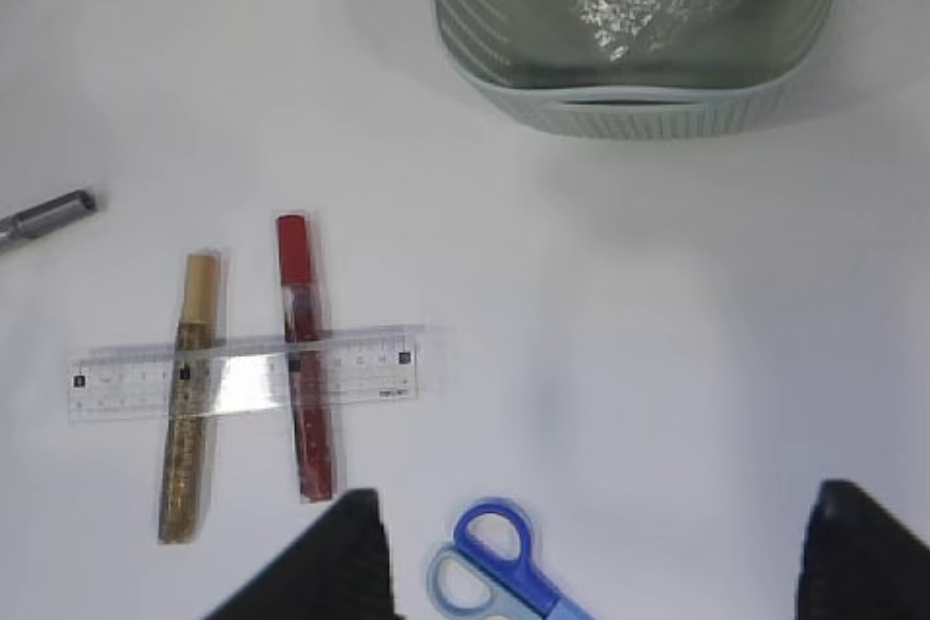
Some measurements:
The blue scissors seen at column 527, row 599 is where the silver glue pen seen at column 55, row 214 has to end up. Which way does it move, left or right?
Right
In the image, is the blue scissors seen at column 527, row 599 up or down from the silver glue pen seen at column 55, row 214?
Down
